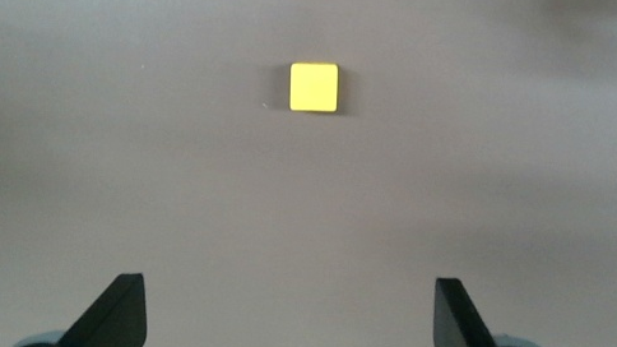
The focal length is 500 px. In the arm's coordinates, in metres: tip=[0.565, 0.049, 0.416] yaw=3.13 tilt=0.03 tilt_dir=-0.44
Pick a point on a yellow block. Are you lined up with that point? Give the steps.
Yellow block: pixel (314, 82)
Spot straight below the gripper: (323, 124)
Error right in the picture ≈ -0.009 m
Error up in the picture ≈ 0.052 m
Picture right, in the arm's axes = (cos(yaw), sin(yaw)) = (cos(3.13), sin(3.13)) = (-1.000, 0.012)
Picture up, in the arm's axes = (-sin(yaw), cos(yaw)) = (-0.012, -1.000)
Move = error right × picture right + error up × picture up = -0.009 × (-1.000, 0.012) + 0.052 × (-0.012, -1.000) = (0.008, -0.052) m
Goal = tip + move = (0.565, 0.049) + (0.008, -0.052) = (0.573, -0.003) m
Length of the move = √(0.008² + (-0.052)²) = 0.053 m
Lined up (within 0.02 m)? 0.053 ≥ 0.02, so no
